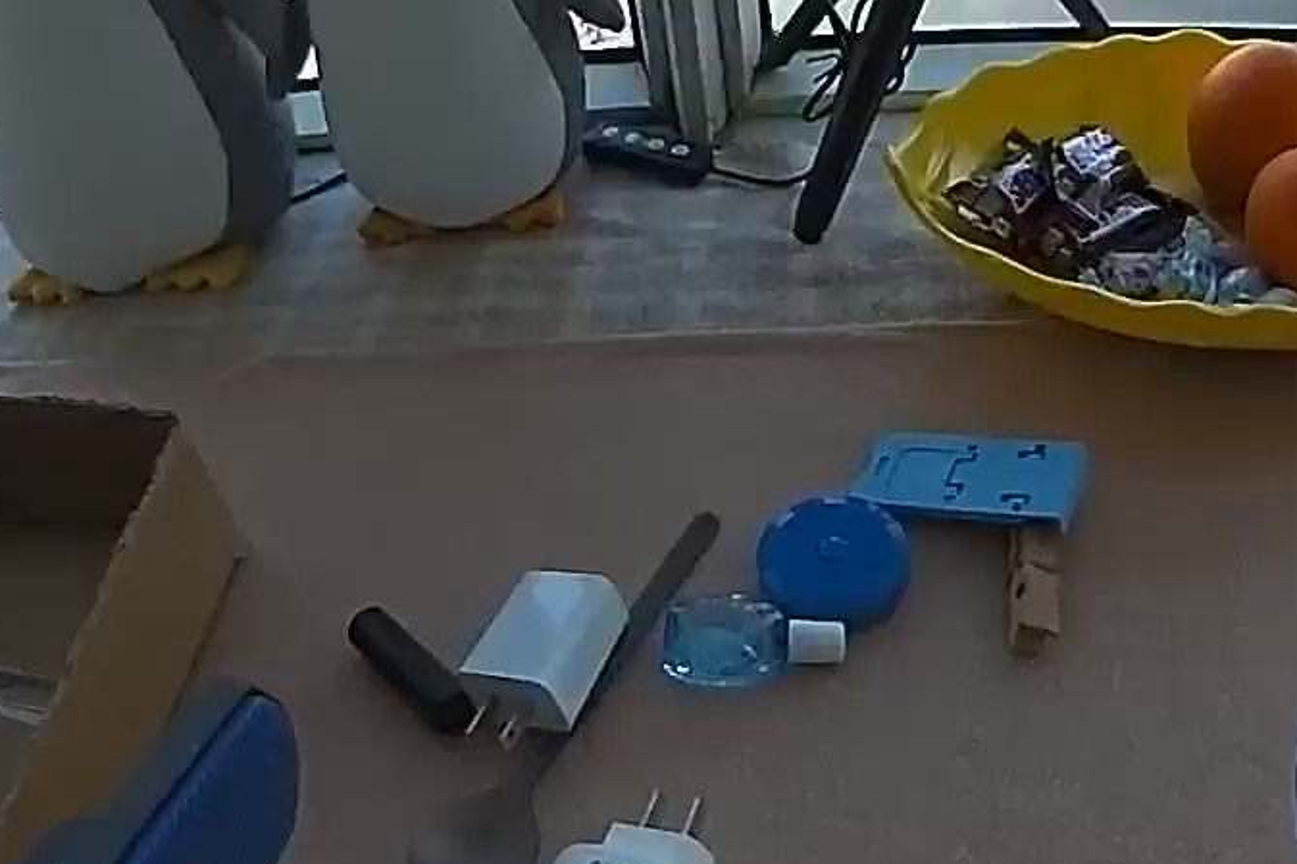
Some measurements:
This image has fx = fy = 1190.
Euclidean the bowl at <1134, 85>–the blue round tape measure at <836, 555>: 11.8 in
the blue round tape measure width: 2.0 in
